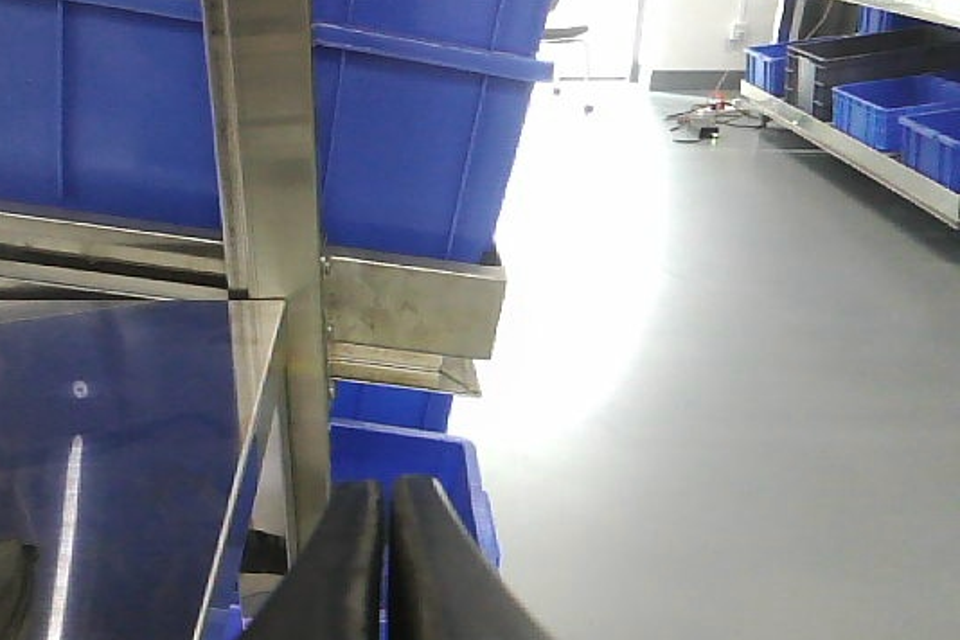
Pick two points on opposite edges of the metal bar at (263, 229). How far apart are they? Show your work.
Physical span ≈ 6.1 cm
Endpoints: (225, 232), (319, 227)
Span in the image = sqrt((319 - 225)^2 + (232 - 227)^2) = 94 px
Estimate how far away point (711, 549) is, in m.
1.863
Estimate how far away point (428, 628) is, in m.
0.082
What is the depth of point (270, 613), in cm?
8.5
